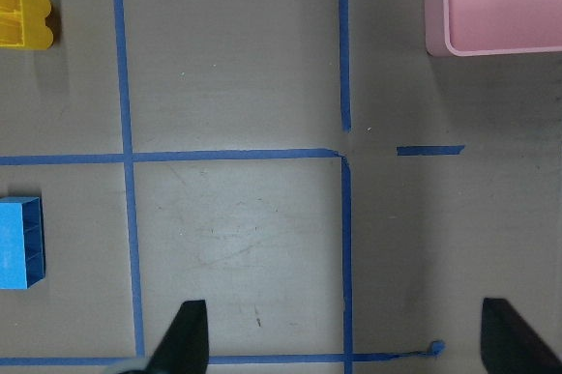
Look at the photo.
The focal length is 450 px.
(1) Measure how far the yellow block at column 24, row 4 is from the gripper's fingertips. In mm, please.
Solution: 437
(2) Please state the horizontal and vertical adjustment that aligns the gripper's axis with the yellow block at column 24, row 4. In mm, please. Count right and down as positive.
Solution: (-290, -160)
